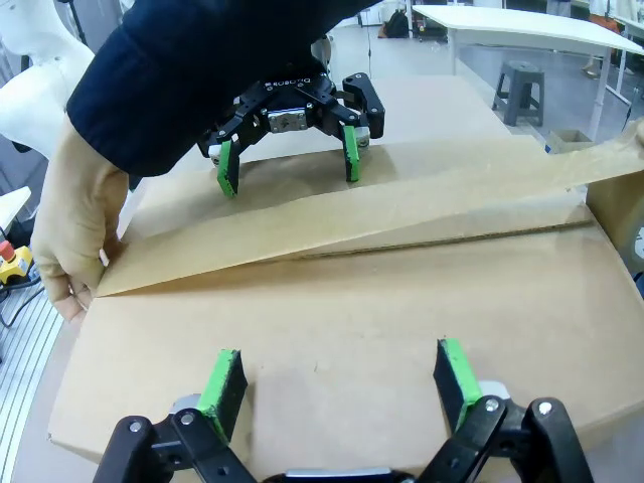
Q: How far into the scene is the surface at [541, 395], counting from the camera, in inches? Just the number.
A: 4.9
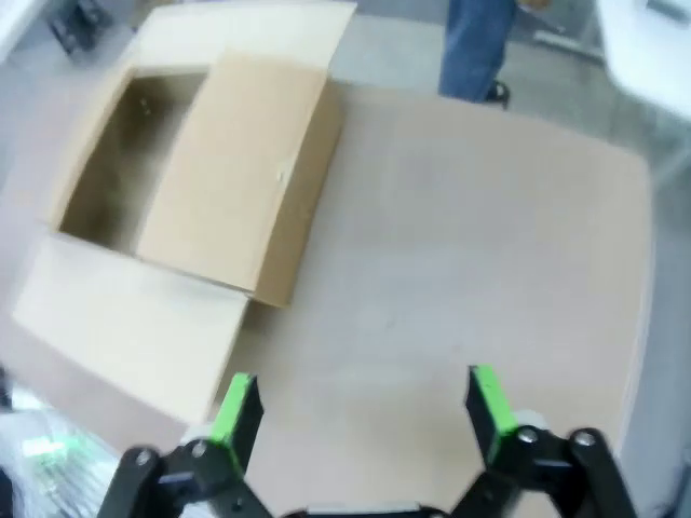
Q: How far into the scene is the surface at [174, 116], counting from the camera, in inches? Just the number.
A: 21.6
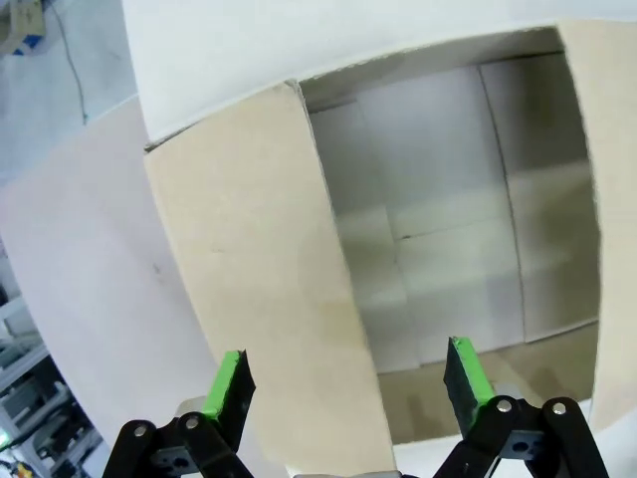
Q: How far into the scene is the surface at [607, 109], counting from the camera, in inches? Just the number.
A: 4.6
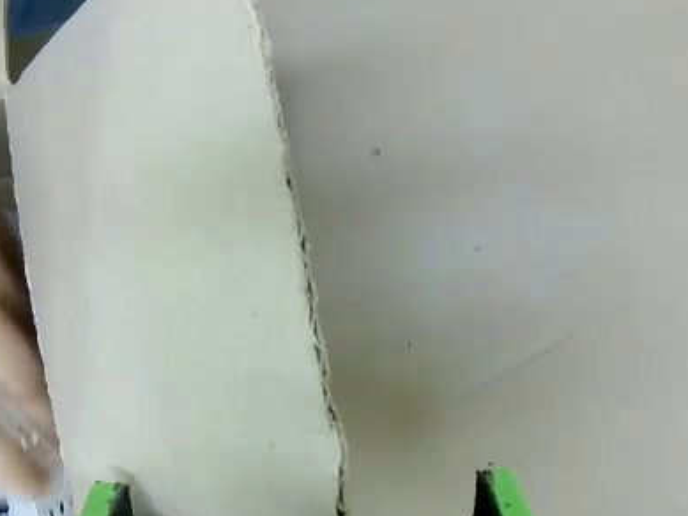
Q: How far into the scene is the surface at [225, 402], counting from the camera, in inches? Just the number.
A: 4.5
